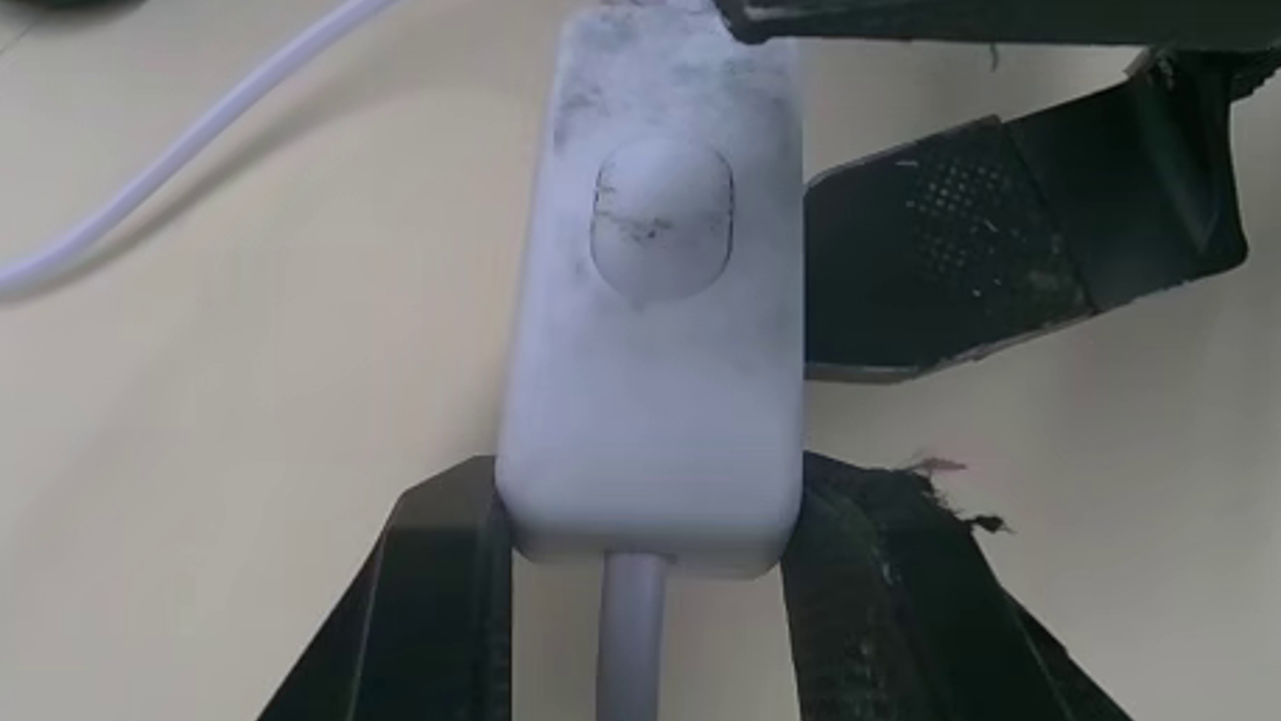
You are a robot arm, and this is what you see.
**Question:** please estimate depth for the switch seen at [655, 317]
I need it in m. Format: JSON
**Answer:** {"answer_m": 0.093}

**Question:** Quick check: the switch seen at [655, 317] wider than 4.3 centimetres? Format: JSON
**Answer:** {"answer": false}

